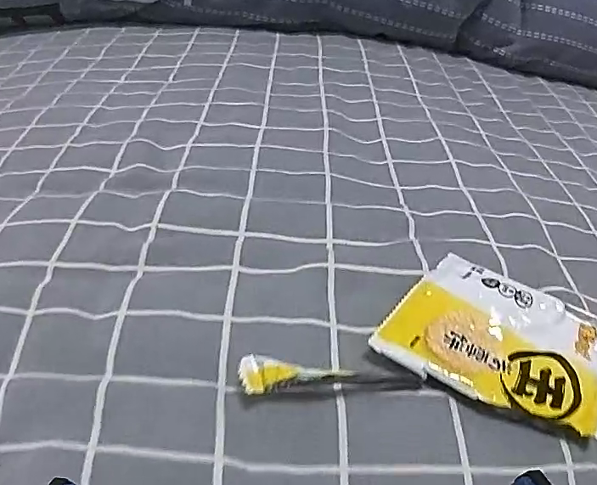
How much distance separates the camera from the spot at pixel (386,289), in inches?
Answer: 10.5
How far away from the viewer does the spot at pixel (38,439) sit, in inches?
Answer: 7.0
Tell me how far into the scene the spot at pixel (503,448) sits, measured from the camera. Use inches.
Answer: 7.7
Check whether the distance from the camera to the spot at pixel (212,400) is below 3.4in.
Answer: no
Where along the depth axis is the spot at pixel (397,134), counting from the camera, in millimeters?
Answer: 428
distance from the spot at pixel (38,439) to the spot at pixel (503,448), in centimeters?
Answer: 19.2
